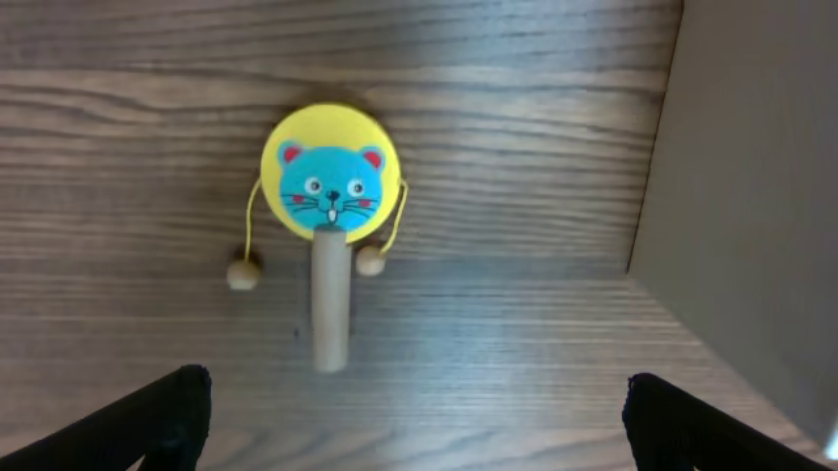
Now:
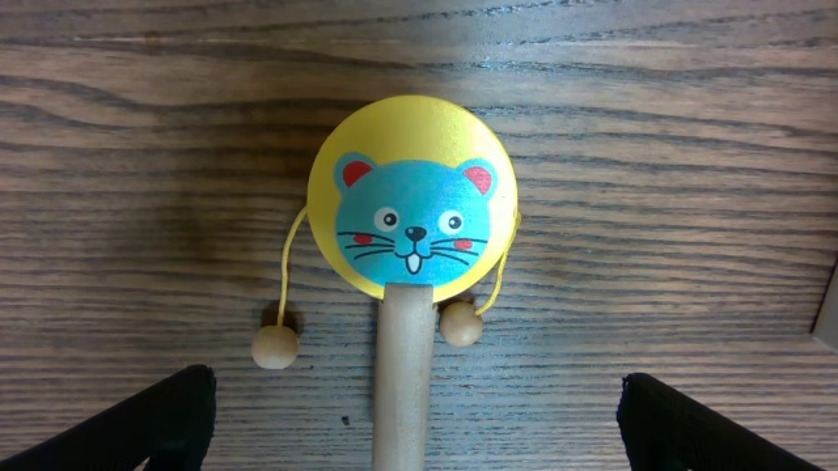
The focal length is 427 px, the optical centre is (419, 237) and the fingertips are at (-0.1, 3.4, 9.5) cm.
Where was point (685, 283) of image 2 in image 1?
[532, 235]
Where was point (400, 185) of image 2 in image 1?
[320, 162]
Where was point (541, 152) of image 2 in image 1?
[423, 141]
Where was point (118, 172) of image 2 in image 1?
[135, 153]
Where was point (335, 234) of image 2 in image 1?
[280, 196]
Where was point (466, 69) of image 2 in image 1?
[367, 85]
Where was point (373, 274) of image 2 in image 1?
[306, 223]
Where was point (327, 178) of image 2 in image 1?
[273, 157]
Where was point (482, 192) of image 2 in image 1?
[375, 168]
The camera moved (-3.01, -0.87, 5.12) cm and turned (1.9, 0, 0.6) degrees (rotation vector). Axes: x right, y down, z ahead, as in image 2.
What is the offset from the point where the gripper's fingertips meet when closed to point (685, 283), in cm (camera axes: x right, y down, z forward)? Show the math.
In image 1: (532, 235)
Lens distortion: small
Corrected for the turn = (532, 235) rotated by (-1.9, 0, -0.6) degrees = (532, 248)
Shift in x = 532 − 685 = -153 px
Pixels from centre = 532 − 419 = 113 px
Depth = (focal length × move right − pixels from centre × move ahead) / shift = (427 × (-3.01) − 113 × 5.12) / (-153) = (-1285.27 − 578.56) / (-153) = -1863.83 / (-153) = 12.2 cm
Right of the camera = (x − centre x) × depth / focal length = (685 − 419) × 12.2 / 427 = 7.6 cm
Down from the camera = (y − centre y) × depth / focal length = (283 − 237) × 12.2 / 427 = 1.3 cm
Offset = (right, down, depth) − fingertips = (7.6, 1.3, 12.2) − (-0.1, 3.4, 9.5) = (7.7, -2.1, 2.7) cm
Would closing now pinch that exact spot? no
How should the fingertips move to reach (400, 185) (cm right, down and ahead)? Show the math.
In image 1: (320, 162)
Lens distortion: small
Corrected for the turn = (320, 162) rotated by (-1.9, 0, -0.6) degrees = (320, 178)
Shift in x = 320 − 400 = -80 px
Pixels from centre = 320 − 419 = -99 px
Depth = (focal length × move right − pixels from centre × move ahead) / shift = (427 × (-3.01) − (-99) × 5.12) / (-80) = (-1285.27 − (-506.88)) / (-80) = -778.39 / (-80) = 9.7 cm
Right of the camera = (x − centre x) × depth / focal length = (400 − 419) × 9.7 / 427 = -0.4 cm
Down from the camera = (y − centre y) × depth / focal length = (185 − 237) × 9.7 / 427 = -1.2 cm
Offset = (right, down, depth) − fingertips = (-0.4, -1.2, 9.7) − (-0.1, 3.4, 9.5) = (-0.3, -4.6, 0.2) cm
Would closing now pinch that exact spot? no
